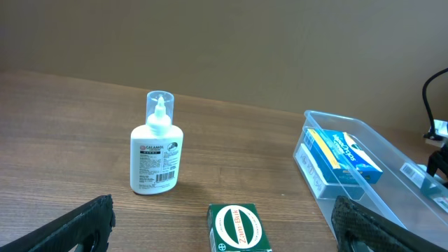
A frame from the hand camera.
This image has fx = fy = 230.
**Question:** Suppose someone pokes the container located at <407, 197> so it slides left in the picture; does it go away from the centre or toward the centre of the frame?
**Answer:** toward the centre

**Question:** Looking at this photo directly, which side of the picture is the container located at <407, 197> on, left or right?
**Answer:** right

